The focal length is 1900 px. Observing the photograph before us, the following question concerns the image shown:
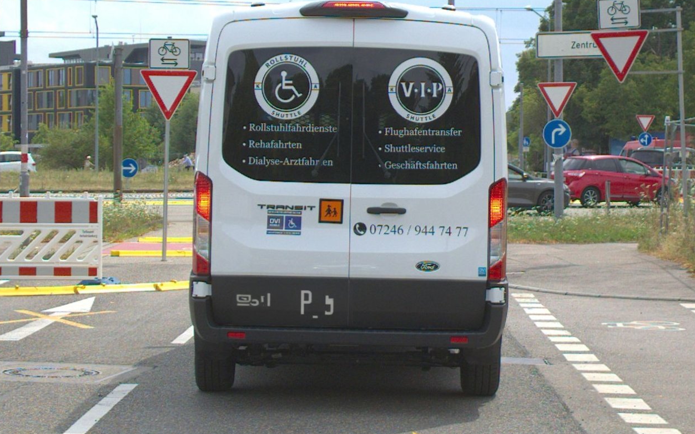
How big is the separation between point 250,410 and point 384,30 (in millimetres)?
2489

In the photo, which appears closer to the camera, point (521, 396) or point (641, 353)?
point (521, 396)

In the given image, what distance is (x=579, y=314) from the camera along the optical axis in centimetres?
1968

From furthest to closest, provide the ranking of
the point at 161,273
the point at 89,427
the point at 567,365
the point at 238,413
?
1. the point at 161,273
2. the point at 567,365
3. the point at 238,413
4. the point at 89,427

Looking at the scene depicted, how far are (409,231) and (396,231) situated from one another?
0.26ft

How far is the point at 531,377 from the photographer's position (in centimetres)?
1394

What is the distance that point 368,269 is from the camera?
11154 mm

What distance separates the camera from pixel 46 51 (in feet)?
102

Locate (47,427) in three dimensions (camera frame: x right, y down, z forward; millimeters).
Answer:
(-1750, 1218, 11127)

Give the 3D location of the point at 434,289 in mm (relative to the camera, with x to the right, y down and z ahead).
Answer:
(510, 422, 11183)

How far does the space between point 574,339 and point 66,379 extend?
5.28m

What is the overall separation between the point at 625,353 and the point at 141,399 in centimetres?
511

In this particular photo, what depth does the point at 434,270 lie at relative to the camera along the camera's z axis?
1115 centimetres

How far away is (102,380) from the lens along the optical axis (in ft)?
43.8

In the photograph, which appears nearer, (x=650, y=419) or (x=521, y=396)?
(x=650, y=419)

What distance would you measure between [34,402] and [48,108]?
19.5m

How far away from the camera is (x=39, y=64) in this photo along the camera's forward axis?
3100 cm

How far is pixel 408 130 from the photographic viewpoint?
11247 mm

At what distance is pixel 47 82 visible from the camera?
102ft

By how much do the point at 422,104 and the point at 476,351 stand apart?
148 centimetres

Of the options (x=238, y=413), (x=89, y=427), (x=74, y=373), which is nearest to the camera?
(x=89, y=427)

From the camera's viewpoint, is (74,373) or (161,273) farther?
(161,273)

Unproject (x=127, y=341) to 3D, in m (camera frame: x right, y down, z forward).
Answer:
(-1.87, 1.05, 16.21)
